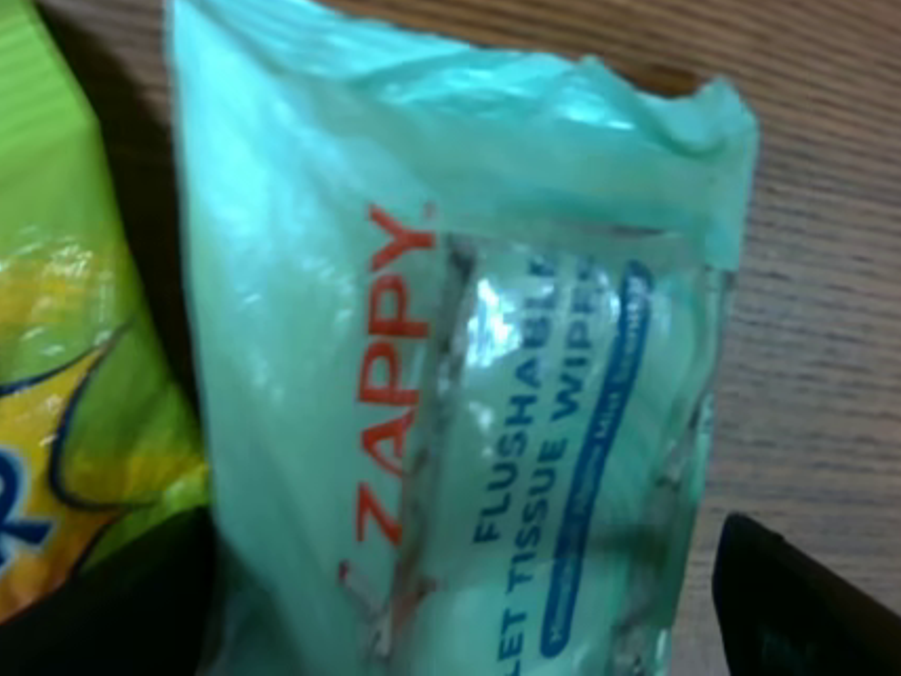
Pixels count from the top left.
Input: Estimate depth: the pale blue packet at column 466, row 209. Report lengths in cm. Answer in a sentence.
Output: The pale blue packet at column 466, row 209 lies at roughly 6.9 cm from the camera.
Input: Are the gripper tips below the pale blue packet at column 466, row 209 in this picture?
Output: Yes.
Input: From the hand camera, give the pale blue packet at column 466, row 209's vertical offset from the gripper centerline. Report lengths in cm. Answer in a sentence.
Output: The up/down offset of the pale blue packet at column 466, row 209 from the tool axis, in the gripper frame, is 5.0 cm up.
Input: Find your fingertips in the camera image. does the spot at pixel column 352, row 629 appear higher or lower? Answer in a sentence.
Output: The spot at pixel column 352, row 629 is lower in the camera image.
